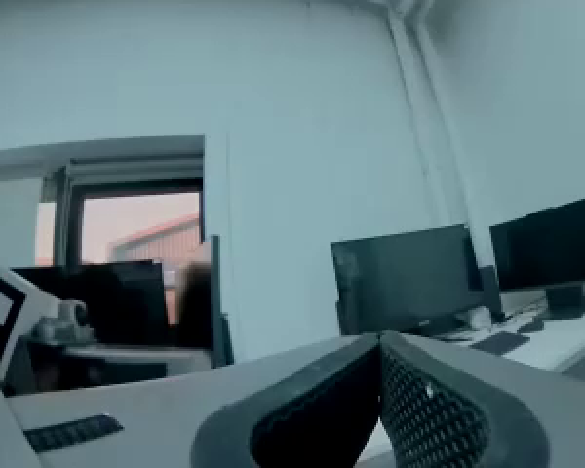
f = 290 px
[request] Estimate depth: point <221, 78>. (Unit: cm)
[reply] Point <221, 78> sits about 138.6 cm away.
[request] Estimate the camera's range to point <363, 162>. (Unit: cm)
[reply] The camera is 141.0 cm from point <363, 162>.
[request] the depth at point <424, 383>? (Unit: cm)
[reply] Maybe 7.5 cm.
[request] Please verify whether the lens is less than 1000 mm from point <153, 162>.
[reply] no
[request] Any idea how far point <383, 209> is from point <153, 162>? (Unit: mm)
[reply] About 1141 mm apart.
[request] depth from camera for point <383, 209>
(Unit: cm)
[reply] Around 137.5 cm.
